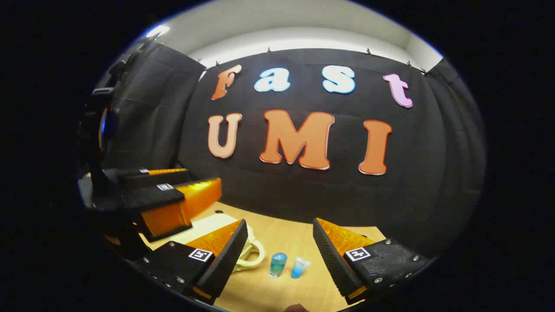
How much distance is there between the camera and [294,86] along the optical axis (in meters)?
0.672

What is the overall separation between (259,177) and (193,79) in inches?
47.64

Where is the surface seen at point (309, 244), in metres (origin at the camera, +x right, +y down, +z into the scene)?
(0.132, 0.421, 0.502)

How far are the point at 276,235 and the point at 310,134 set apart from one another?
0.569m

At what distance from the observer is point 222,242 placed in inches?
3.55

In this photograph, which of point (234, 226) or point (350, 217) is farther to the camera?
point (350, 217)

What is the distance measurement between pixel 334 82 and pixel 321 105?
7.48 inches

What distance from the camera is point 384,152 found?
53.2 centimetres

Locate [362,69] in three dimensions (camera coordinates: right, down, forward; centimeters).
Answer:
(47.8, -59.9, 52.9)

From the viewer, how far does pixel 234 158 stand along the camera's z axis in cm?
77.6

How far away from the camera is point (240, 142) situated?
75.8 cm

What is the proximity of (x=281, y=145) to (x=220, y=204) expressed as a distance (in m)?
0.612

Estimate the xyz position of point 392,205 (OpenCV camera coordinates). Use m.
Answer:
(0.610, 0.278, 0.528)

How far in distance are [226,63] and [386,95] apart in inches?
48.39

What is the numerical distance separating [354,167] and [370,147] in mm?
139

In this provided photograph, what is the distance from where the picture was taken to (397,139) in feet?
1.647

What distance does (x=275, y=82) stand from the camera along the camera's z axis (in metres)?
0.711

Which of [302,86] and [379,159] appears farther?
[302,86]

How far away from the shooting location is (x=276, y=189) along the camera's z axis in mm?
720

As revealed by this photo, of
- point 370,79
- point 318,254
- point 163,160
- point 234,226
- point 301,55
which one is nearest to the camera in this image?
point 234,226

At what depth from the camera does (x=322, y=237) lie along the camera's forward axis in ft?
0.350

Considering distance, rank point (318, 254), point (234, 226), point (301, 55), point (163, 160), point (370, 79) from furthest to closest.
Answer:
point (163, 160) > point (301, 55) > point (370, 79) > point (318, 254) > point (234, 226)

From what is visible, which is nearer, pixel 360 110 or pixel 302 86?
pixel 360 110
